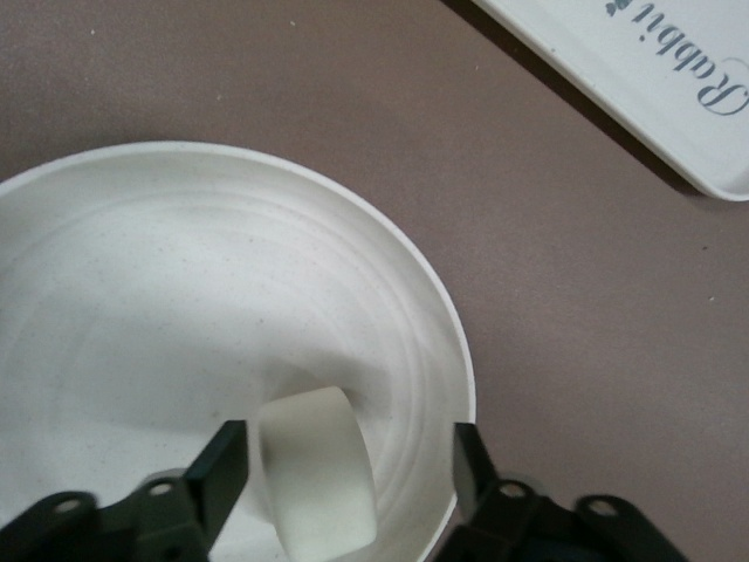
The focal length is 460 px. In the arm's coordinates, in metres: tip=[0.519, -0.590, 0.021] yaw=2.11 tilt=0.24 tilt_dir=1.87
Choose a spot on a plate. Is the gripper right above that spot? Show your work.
Plate: at (177, 294)
Going straight down, the gripper lands at: (349, 457)
Error right in the image: about -0.057 m
Error up in the image: about 0.060 m
Image right, in the arm's axes = (cos(yaw), sin(yaw)) = (cos(2.11), sin(2.11)) = (-0.513, 0.858)
Image up, in the arm's axes = (-sin(yaw), cos(yaw)) = (-0.858, -0.513)
Move = error right * image right + error up * image up = -0.057 * (-0.513, 0.858) + 0.060 * (-0.858, -0.513) = (-0.022, -0.080) m
Goal = tip + move = (0.519, -0.590) + (-0.022, -0.080) = (0.497, -0.670) m
Length of the move = sqrt((-0.022)^2 + (-0.080)^2) = 0.083 m
Lined up (within 0.02 m)? 0.083 >= 0.02, so no
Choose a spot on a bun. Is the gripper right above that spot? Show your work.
Bun: at (317, 474)
Going straight down, the gripper lands at: (349, 457)
Error right in the image: about -0.013 m
Error up in the image: about 0.003 m
Image right, in the arm's axes = (cos(yaw), sin(yaw)) = (cos(2.11), sin(2.11)) = (-0.513, 0.858)
Image up, in the arm's axes = (-sin(yaw), cos(yaw)) = (-0.858, -0.513)
Move = error right * image right + error up * image up = -0.013 * (-0.513, 0.858) + 0.003 * (-0.858, -0.513) = (0.004, -0.013) m
Goal = tip + move = (0.519, -0.590) + (0.004, -0.013) = (0.523, -0.603) m
Length of the move = sqrt(0.004^2 + (-0.013)^2) = 0.014 m
Lined up (within 0.02 m)? 0.014 < 0.02, so yes
